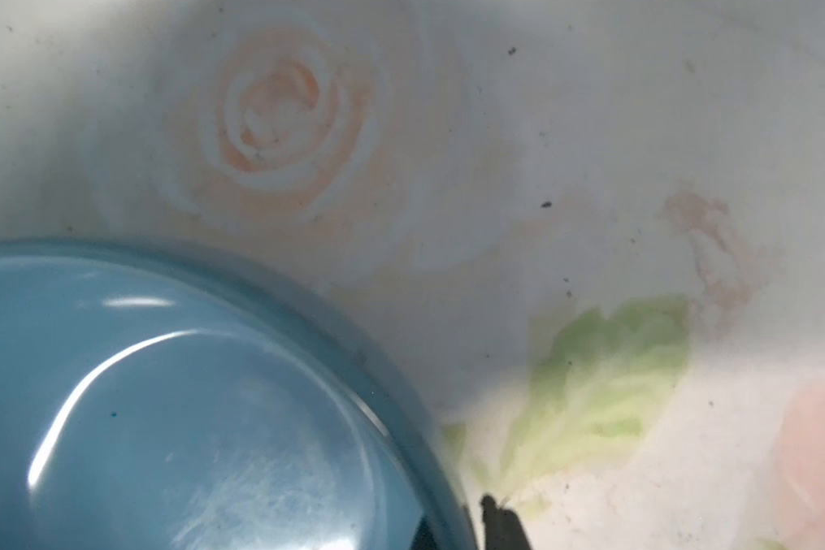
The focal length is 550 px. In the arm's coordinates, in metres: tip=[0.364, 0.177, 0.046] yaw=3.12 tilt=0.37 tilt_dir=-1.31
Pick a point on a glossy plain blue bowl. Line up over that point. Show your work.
Glossy plain blue bowl: pixel (49, 477)
Spot straight below the gripper: (454, 528)
Error right in the image ~ -0.087 m
Error up in the image ~ -0.004 m
Image right, in the arm's axes = (cos(yaw), sin(yaw)) = (cos(3.12), sin(3.12)) = (-1.000, 0.022)
Image up, in the arm's axes = (-sin(yaw), cos(yaw)) = (-0.022, -1.000)
Move = error right * image right + error up * image up = -0.087 * (-1.000, 0.022) + (-0.004) * (-0.022, -1.000) = (0.087, 0.002) m
Goal = tip + move = (0.364, 0.177) + (0.087, 0.002) = (0.451, 0.179) m
Length of the move = sqrt(0.087**2 + 0.002**2) = 0.087 m
Lined up before moving (within 0.02 m)? 0.087 >= 0.02, so no
